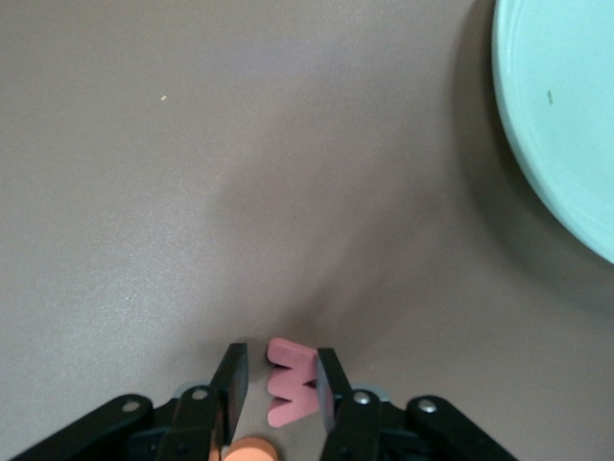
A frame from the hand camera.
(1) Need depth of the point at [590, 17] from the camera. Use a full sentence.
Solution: The distance between the lens and the point at [590, 17] is 0.163 m.
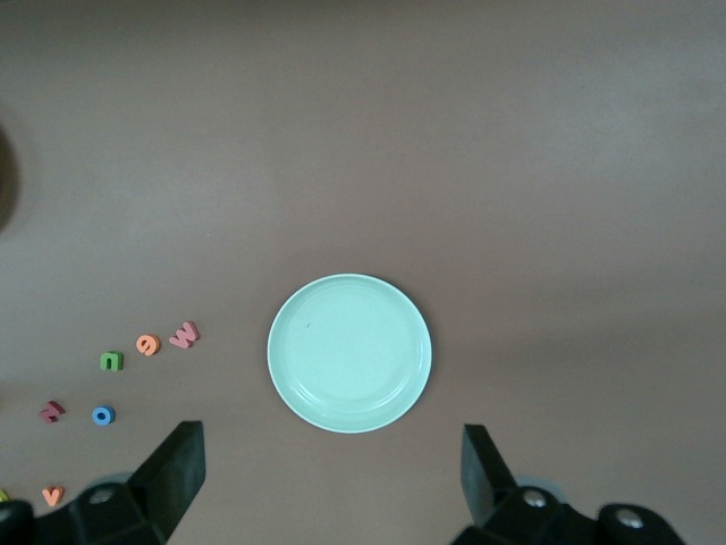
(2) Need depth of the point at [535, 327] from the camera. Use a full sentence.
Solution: The distance between the lens and the point at [535, 327] is 0.541 m.
